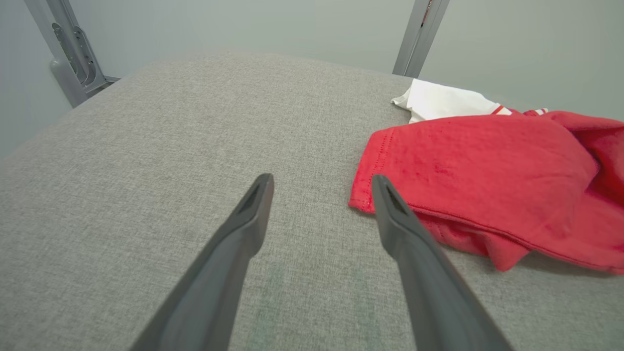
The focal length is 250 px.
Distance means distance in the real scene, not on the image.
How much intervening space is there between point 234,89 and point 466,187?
24.9 cm

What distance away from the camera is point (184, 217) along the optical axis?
0.529 ft

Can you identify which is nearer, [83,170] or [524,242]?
[524,242]

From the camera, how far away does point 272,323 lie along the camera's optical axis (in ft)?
0.420

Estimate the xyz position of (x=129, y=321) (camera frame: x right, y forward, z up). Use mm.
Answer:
(-93, 122, -74)

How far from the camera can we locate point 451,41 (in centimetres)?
59.1

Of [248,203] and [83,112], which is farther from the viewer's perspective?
[83,112]

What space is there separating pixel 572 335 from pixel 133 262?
0.259 metres

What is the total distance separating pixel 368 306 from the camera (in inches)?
5.39

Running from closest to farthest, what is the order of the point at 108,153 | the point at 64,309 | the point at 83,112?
the point at 64,309
the point at 108,153
the point at 83,112

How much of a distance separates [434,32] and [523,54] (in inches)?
9.10

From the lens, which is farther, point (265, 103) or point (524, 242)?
point (265, 103)

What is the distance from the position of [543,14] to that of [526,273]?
2.237 ft

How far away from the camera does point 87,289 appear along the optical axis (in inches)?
5.08

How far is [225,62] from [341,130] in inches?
8.44

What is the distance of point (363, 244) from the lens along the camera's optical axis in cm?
15.9

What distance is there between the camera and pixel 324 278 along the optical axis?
14.4 centimetres

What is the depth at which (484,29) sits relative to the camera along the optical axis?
559mm

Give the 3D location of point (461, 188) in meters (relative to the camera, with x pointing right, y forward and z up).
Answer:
(0.095, 0.154, -0.008)

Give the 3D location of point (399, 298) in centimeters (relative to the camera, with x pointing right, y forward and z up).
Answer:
(5.0, 14.0, -7.1)

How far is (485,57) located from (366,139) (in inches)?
23.68

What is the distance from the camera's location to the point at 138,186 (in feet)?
0.574

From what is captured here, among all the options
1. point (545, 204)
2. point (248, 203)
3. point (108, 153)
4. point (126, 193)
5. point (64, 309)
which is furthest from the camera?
point (108, 153)
